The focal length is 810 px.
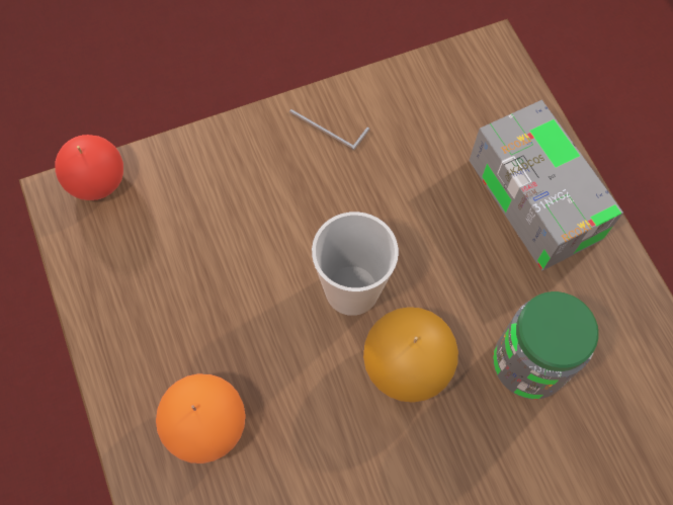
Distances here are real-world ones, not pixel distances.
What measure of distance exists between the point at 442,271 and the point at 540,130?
162mm

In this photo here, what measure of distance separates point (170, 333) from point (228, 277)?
7.4 cm

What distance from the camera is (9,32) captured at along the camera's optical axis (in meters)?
2.010

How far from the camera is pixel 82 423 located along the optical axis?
163.8 centimetres

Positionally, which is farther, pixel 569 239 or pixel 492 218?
pixel 492 218

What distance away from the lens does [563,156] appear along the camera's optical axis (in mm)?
752

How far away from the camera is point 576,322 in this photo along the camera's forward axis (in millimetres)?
646

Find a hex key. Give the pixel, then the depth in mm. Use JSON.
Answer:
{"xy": [330, 134], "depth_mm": 827}

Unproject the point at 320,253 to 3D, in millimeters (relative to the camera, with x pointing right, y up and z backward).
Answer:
(-14, -1, -703)

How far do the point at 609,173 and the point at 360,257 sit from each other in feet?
4.227

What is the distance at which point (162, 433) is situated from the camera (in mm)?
661

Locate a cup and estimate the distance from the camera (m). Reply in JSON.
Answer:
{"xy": [354, 260], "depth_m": 0.760}

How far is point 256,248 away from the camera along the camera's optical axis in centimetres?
78.1

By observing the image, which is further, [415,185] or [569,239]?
[415,185]

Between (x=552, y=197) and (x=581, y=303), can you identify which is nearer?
(x=581, y=303)

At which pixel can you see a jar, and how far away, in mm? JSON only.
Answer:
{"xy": [545, 345], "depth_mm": 638}

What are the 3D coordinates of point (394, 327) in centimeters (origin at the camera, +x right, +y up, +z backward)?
(4.8, -6.2, -67.7)

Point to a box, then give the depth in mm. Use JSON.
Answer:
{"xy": [543, 184], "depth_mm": 740}

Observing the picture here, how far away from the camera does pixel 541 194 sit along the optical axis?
0.736 meters

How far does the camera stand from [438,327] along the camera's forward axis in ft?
2.231

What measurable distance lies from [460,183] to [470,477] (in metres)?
0.285
